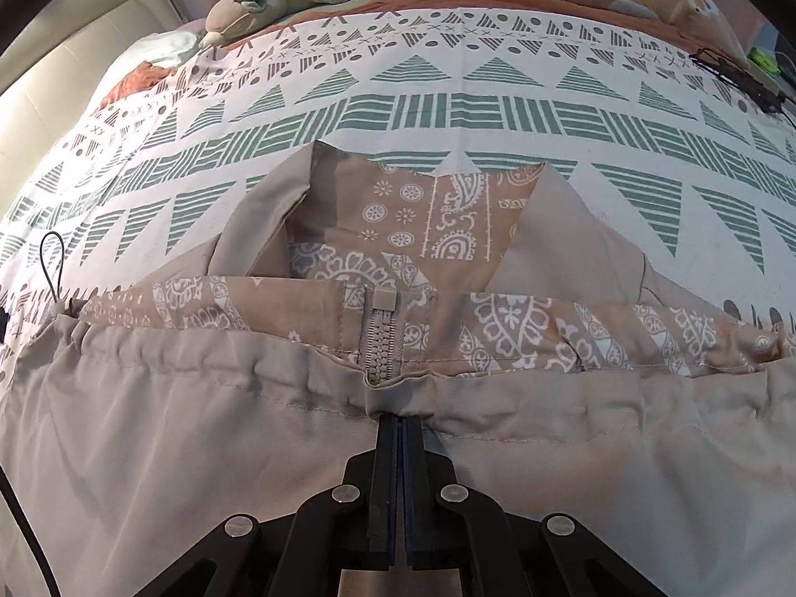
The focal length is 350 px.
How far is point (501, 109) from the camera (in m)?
0.231
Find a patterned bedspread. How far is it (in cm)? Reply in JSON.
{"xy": [158, 180], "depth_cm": 27.6}
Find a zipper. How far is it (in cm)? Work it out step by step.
Location: (379, 365)
Opposite edges: (379, 287), (379, 383)
Apparent size = 383 - 287 = 96 px
Actual size ≈ 3.2 cm
Distance from the camera = focal length · actual size / apparent size = 350 · 3.2 / 96 = 11.7 cm
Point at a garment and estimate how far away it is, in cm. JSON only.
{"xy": [578, 385], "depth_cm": 10.5}
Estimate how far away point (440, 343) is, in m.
0.114
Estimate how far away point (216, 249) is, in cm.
14.7
